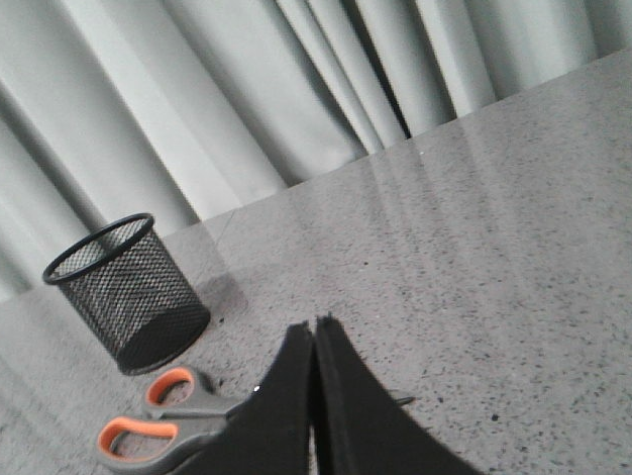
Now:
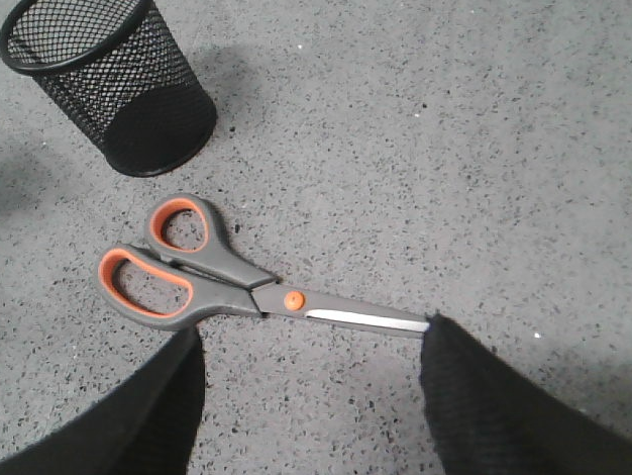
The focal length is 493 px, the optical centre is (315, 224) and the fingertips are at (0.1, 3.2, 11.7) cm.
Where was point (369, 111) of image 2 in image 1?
[325, 279]
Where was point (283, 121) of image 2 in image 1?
[261, 304]
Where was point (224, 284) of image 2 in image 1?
[204, 418]
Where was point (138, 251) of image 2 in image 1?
[134, 418]
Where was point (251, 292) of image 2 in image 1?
[228, 417]
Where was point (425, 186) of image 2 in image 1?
[371, 308]
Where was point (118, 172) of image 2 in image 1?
[127, 375]
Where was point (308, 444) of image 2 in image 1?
out of view
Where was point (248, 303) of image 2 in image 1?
[224, 425]
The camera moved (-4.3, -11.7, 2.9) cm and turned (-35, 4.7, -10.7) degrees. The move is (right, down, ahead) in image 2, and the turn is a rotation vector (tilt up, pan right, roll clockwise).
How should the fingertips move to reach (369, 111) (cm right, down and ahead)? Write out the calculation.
Match in image 1: (325, 279)
Lens distortion: small
Without the rotation = (325, 279) rotated by (35, -4.7, 10.7) degrees = (302, -47)
Shift in y = -47 - 111 = -158 px
Pixels from centre = -47 - 224 = -271 px
Depth = (focal length * move down - pixels from centre * move ahead) / shift = (493 * (-11.7) - (-271) * 2.9) / (-158) = (-5768.1 - (-785.9)) / (-158) = -4982.2 / (-158) = 31.5 cm
Right of the camera = (x - centre x) * depth / focal length = (369 - 315) * 31.5 / 493 = 3.5 cm
Down from the camera = (y - centre y) * depth / focal length = (111 - 224) * 31.5 / 493 = -7.2 cm
From the fingertips = (right, down, depth) - fingertips = (3.5, -7.2, 31.5) - (0.1, 3.2, 11.7) = (3.4, -10.4, 19.8) cm
Is that point where the fingertips would close? no
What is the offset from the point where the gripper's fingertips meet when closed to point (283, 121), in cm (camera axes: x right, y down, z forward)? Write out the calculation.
Match in image 1: (261, 304)
Lens distortion: small
Without the rotation = (261, 304) rotated by (35, -4.7, 10.7) degrees = (226, -32)
Shift in y = -32 - 121 = -153 px
Pixels from centre = -32 - 224 = -256 px
Depth = (focal length * move down - pixels from centre * move ahead) / shift = (493 * (-11.7) - (-256) * 2.9) / (-153) = (-5768.1 - (-742.4)) / (-153) = -5025.7 / (-153) = 32.8 cm
Right of the camera = (x - centre x) * depth / focal length = (283 - 315) * 32.8 / 493 = -2.1 cm
Down from the camera = (y - centre y) * depth / focal length = (121 - 224) * 32.8 / 493 = -6.9 cm
From the fingertips = (right, down, depth) - fingertips = (-2.1, -6.9, 32.8) - (0.1, 3.2, 11.7) = (-2.2, -10.1, 21.1) cm
Is that point where the fingertips would close? no
